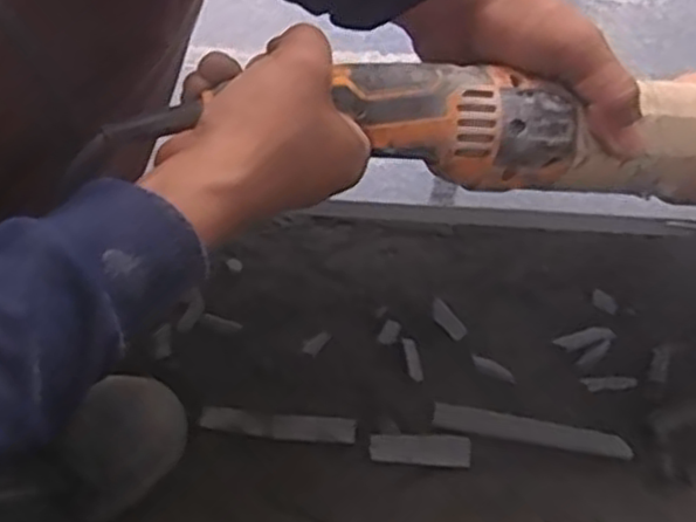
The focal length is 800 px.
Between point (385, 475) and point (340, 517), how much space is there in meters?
0.05

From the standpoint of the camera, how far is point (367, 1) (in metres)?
0.45

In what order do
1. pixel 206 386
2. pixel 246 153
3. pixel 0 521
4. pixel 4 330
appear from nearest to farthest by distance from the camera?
pixel 4 330
pixel 246 153
pixel 0 521
pixel 206 386

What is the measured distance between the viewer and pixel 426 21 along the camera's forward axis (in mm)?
458

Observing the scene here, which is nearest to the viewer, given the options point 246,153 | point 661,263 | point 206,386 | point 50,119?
point 246,153

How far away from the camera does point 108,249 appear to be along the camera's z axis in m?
0.30

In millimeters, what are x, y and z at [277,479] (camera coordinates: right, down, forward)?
(-57, 172, 633)

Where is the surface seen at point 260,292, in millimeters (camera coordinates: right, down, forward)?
(-83, 29, 748)

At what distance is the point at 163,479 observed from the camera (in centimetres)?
62.5

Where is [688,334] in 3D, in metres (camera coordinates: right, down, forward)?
(0.290, 0.064, 0.759)

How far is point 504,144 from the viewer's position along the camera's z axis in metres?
0.43

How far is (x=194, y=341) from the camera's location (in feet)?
2.34

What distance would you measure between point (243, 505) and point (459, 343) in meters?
0.24

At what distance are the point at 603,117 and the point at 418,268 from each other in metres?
0.36

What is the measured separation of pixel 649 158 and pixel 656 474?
303mm

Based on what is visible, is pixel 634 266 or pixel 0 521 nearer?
pixel 0 521

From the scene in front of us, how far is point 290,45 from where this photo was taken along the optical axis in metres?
0.38

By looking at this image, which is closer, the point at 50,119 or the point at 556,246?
the point at 50,119

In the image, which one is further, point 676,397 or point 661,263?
point 661,263

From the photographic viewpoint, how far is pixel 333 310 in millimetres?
737

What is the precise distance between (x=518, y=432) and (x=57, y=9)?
47.1cm

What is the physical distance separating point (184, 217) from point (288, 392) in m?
0.38

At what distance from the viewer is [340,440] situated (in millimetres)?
651
